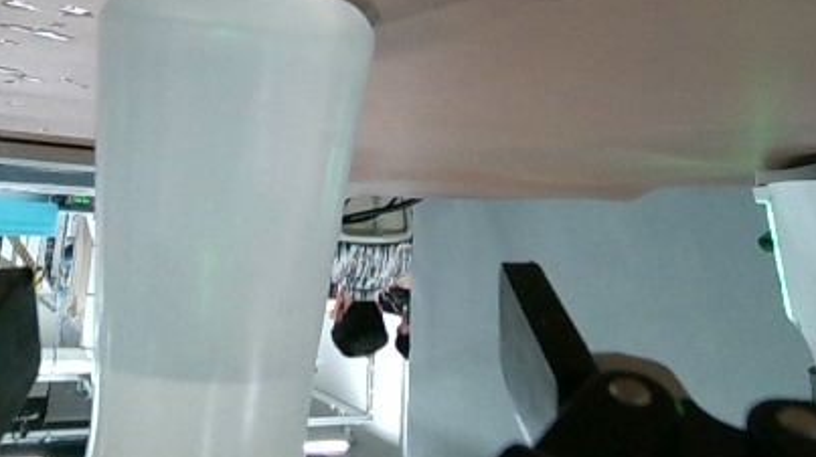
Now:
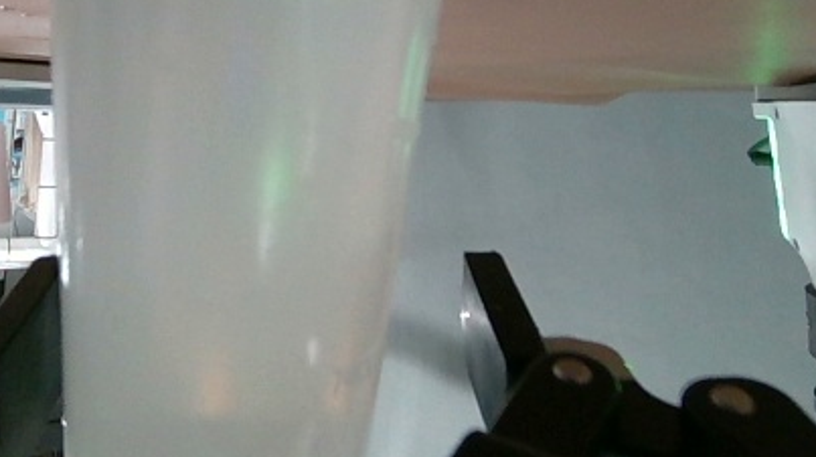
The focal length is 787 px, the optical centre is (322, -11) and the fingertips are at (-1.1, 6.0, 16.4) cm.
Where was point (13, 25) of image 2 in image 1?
[69, 99]
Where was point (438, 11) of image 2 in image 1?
[367, 74]
